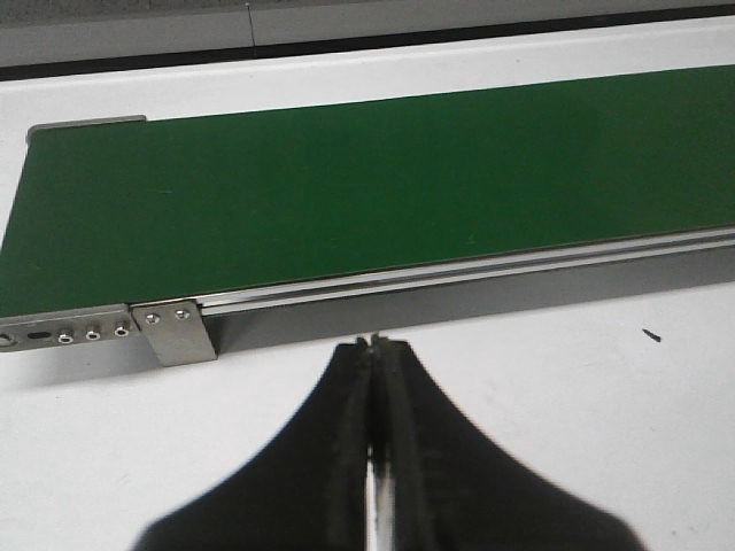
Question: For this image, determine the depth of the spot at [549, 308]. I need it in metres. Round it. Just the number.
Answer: 0.39

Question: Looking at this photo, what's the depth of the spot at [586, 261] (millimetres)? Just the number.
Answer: 344

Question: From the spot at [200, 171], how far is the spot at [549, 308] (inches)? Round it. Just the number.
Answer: 10

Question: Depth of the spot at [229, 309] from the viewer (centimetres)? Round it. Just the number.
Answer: 32

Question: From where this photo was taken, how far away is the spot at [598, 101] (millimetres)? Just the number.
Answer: 411

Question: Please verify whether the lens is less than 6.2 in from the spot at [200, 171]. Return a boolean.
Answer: false

